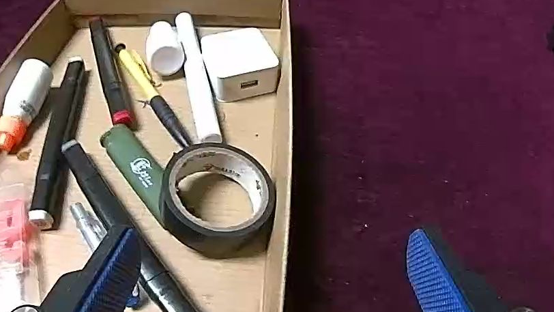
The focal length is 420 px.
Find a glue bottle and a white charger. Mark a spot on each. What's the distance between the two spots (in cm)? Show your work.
Glue bottle: pixel (22, 102), depth: about 25.2 cm
White charger: pixel (241, 74), depth: about 27.0 cm
Gap across the image: about 15.2 cm
Depth gap = 27.0 - 25.2 = 1.8 cm
Straight-line distance = sqrt(gap across the image^2 + depth gap^2) = sqrt(15.2^2 + 1.8^2) = 15.3 cm
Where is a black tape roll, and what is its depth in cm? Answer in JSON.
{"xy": [218, 201], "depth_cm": 22.8}
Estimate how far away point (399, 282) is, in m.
0.19
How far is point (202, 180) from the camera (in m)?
0.24
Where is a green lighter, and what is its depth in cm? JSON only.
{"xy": [132, 170], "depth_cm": 22.5}
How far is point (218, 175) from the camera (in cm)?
23.9
